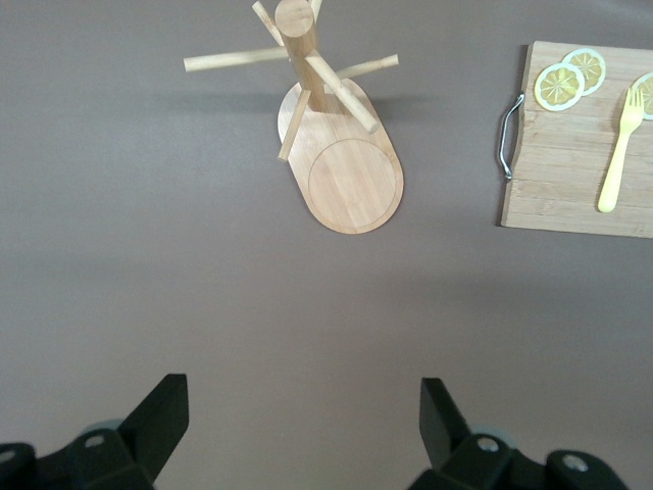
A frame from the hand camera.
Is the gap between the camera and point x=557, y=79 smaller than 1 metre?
Yep.
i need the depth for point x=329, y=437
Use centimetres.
The depth is 61.4 centimetres.
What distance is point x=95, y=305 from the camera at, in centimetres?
I'd estimate 58.2 centimetres.
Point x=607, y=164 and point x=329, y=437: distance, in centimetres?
I'd say 55.8 centimetres.
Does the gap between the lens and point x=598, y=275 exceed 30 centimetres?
Yep.
